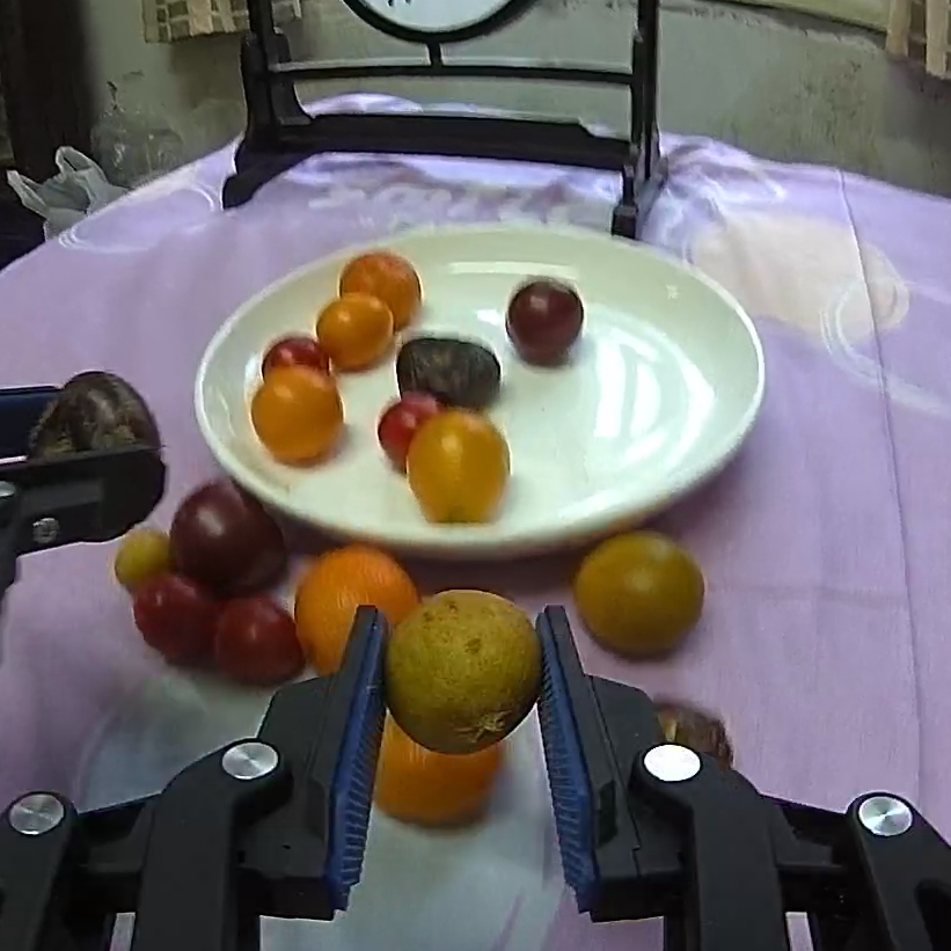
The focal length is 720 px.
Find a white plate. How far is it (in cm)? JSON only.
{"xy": [643, 400], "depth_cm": 31.4}
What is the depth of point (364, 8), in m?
0.53
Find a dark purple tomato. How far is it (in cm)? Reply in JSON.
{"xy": [226, 538], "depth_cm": 23.3}
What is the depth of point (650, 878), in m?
0.06
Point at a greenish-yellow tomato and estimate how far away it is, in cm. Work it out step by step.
Pixel: (637, 591)
Edges: (593, 639), (684, 548)
Span in the image = √((684 - 593)² + (639 - 548)²) = 129 px
True span ≈ 4.0 cm
Depth = focal length × true span / span in the image = 720 × 4.0 / 129 = 22.3 cm
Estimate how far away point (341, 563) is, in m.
0.21
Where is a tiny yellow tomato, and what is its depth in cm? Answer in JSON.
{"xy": [141, 556], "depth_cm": 24.1}
